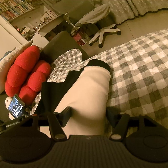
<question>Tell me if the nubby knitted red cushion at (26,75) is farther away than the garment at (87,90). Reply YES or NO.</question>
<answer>YES.</answer>
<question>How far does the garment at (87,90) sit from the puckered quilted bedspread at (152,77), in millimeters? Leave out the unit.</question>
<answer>113</answer>
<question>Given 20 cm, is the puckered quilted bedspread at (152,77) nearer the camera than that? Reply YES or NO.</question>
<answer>YES.</answer>
